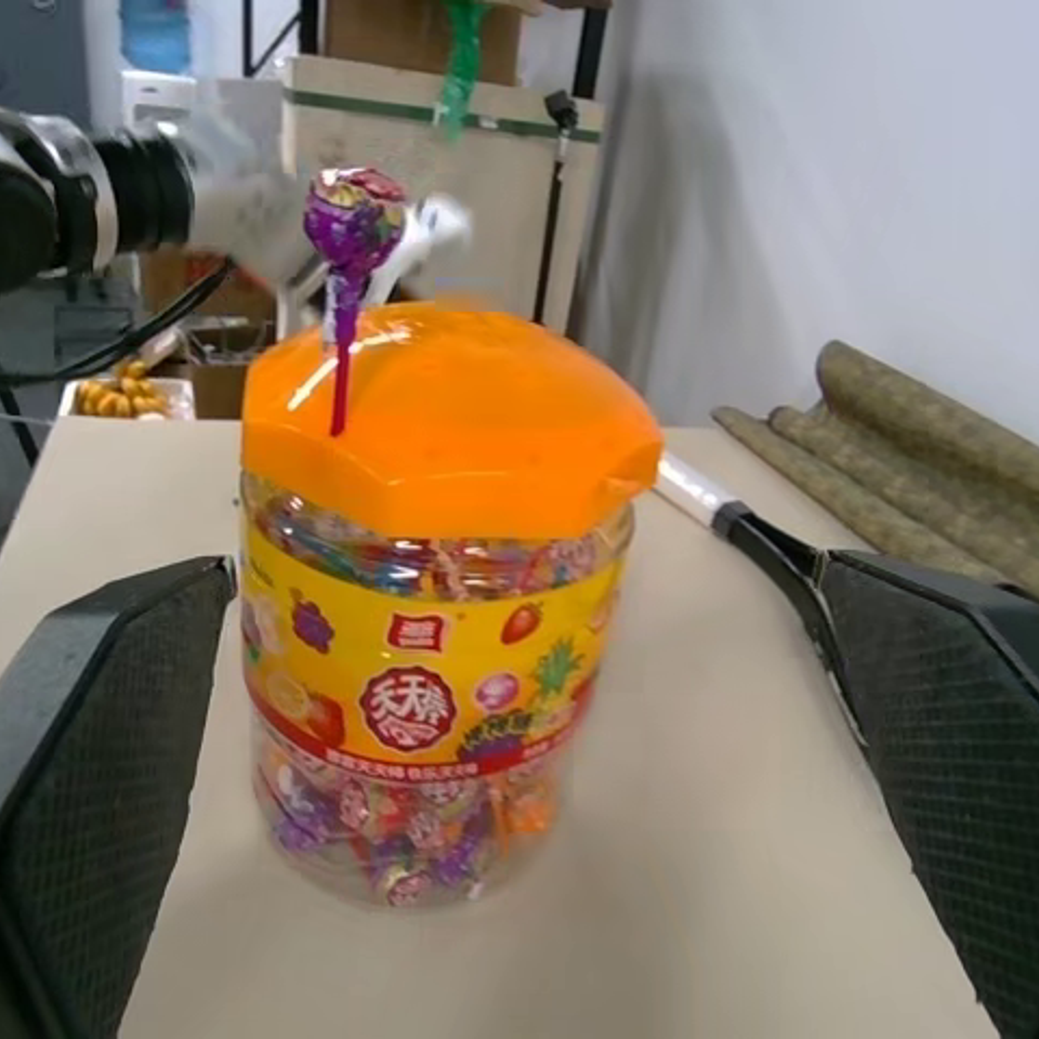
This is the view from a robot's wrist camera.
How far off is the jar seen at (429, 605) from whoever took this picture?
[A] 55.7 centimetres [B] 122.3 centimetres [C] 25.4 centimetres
C
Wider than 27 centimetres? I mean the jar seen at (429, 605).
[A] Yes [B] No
B
